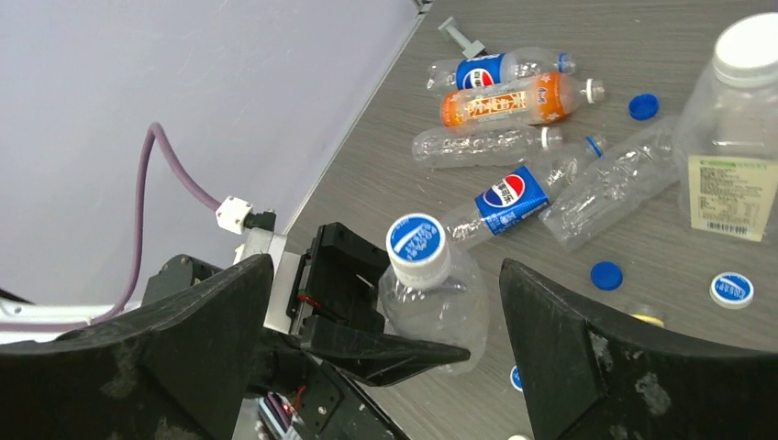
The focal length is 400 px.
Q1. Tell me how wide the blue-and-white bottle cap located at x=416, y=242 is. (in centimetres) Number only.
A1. 2.8

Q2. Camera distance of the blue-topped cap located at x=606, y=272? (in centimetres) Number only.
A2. 42.3

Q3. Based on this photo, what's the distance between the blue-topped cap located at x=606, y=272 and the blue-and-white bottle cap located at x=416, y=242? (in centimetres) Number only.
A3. 32.2

